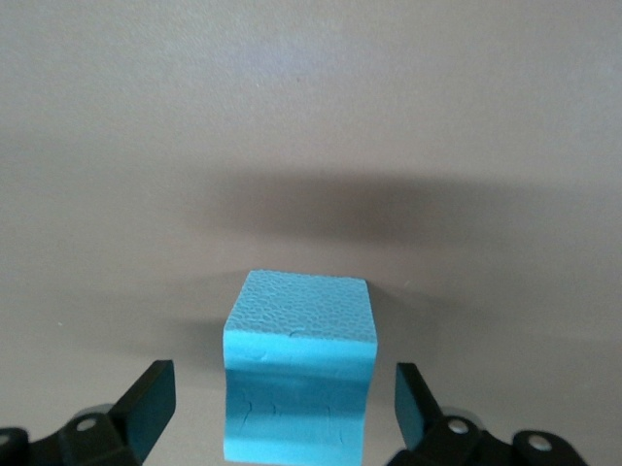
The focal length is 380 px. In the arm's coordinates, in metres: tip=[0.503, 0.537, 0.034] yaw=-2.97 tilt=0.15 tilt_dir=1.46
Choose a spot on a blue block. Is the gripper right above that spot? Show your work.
Blue block: pixel (300, 380)
Going straight down, the gripper lands at: (288, 371)
Offset right in the picture ≈ 0.006 m
Offset up in the picture ≈ 0.008 m, ignoring height (the point only appears below the landing spot because of the viewpoint)
Picture right, in the arm's axes = (cos(yaw), sin(yaw)) = (cos(-2.97), sin(-2.97)) = (-0.985, -0.171)
Picture up, in the arm's axes = (-sin(yaw), cos(yaw)) = (0.171, -0.985)
Move = offset right * picture right + offset up * picture up = 0.006 * (-0.985, -0.171) + 0.008 * (0.171, -0.985) = (-0.005, -0.009) m
Goal = tip + move = (0.503, 0.537) + (-0.005, -0.009) = (0.498, 0.528) m
Length of the move = sqrt((-0.005)^2 + (-0.009)^2) = 0.010 m
Lined up (within 0.02 m)? 0.010 < 0.02, so yes
